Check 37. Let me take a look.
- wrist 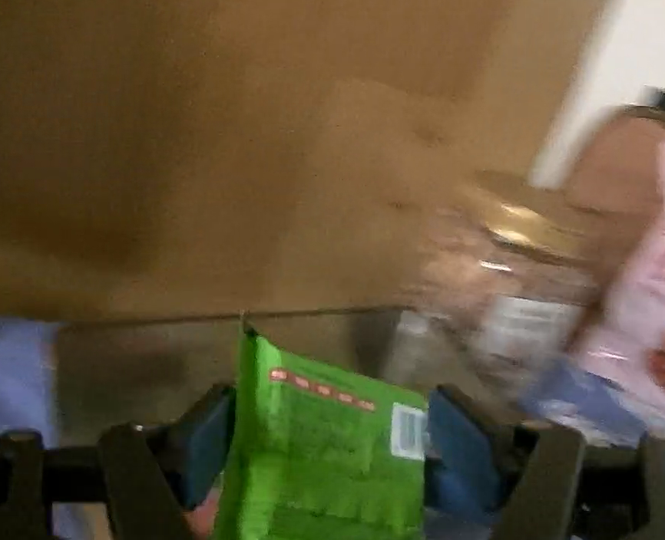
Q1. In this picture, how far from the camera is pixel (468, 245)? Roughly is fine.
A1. 346 mm.

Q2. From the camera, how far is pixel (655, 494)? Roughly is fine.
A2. 70 mm.

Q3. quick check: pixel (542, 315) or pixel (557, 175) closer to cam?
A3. Pixel (542, 315).

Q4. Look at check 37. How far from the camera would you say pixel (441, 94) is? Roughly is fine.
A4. 343 mm.

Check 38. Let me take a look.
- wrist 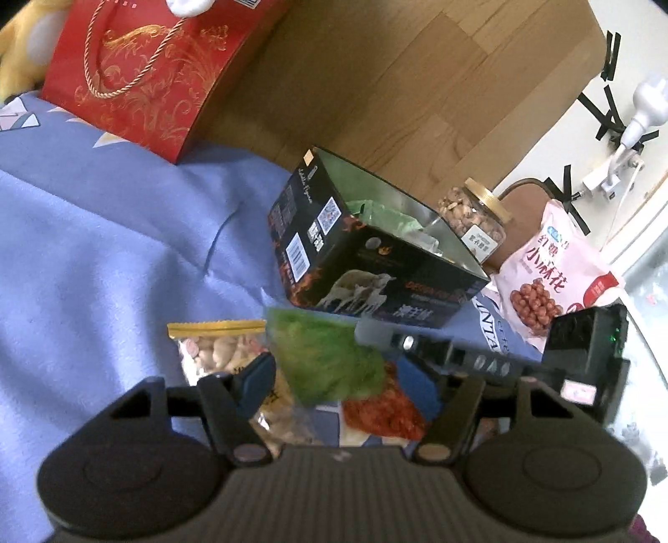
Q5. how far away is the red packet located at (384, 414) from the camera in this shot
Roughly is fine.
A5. 198 mm.

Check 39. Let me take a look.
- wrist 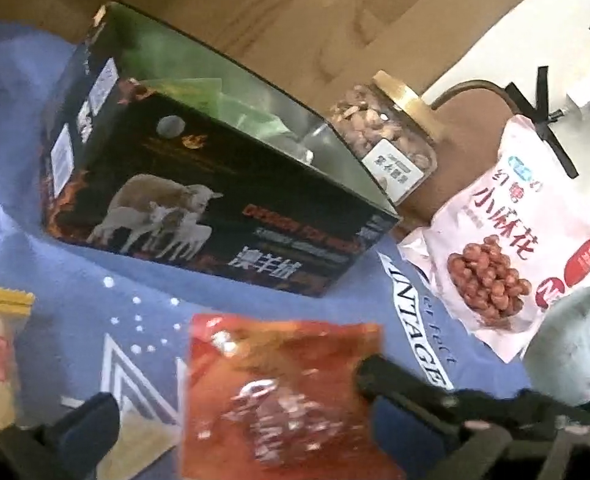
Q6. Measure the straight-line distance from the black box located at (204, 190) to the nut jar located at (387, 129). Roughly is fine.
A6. 226 mm.

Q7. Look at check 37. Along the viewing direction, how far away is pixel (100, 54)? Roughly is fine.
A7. 276 mm.

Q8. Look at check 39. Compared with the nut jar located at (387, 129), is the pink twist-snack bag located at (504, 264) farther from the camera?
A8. Yes.

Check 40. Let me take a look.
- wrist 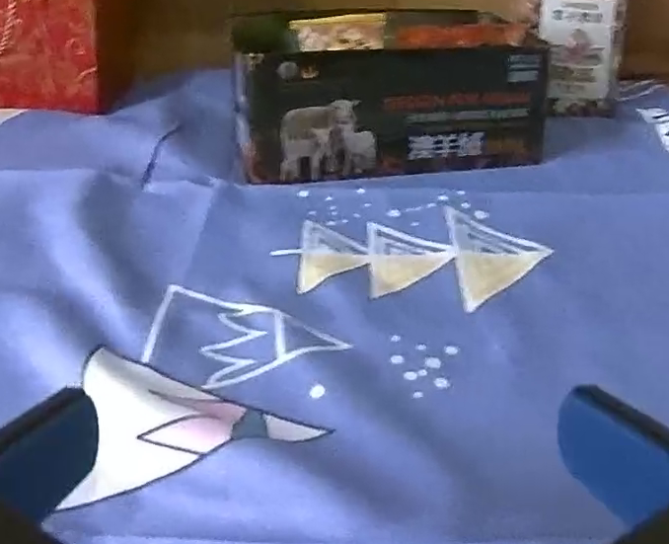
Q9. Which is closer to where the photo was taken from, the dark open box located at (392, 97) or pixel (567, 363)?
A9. Pixel (567, 363).

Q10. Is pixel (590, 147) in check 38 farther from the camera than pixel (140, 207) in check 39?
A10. Yes.

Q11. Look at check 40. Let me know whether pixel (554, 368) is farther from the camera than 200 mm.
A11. Yes.

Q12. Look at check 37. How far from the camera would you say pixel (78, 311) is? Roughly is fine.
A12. 364 mm.

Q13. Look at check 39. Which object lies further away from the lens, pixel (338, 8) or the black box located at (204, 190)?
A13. Pixel (338, 8).

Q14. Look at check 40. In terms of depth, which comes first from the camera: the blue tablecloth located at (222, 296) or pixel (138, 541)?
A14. Pixel (138, 541).

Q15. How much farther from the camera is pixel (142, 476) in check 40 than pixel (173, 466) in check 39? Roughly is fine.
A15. 103 mm.

